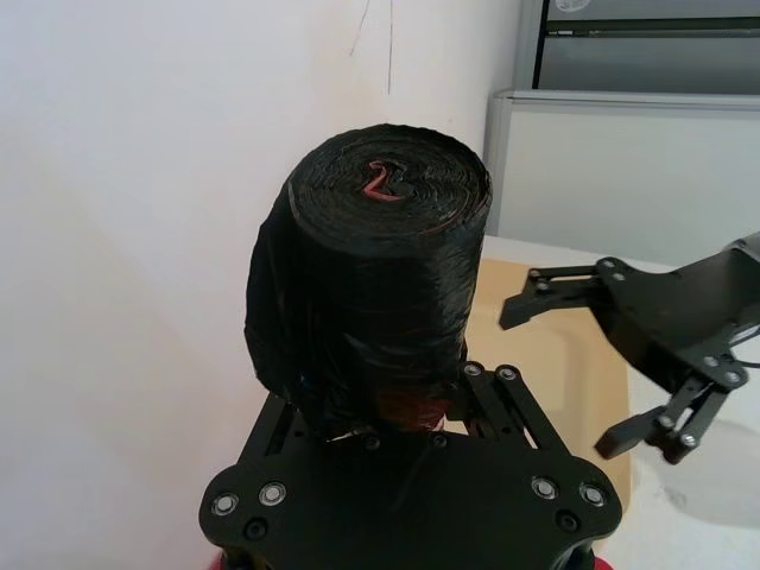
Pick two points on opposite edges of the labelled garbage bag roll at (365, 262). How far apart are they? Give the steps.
True size ≈ 7.8 cm
Edges: (337, 434), (388, 125)
Size in the image = √((388 − 337)² + (434 − 125)²) = 313 px
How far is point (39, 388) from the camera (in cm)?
20.2
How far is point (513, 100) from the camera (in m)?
1.283
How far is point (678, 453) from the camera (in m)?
0.190
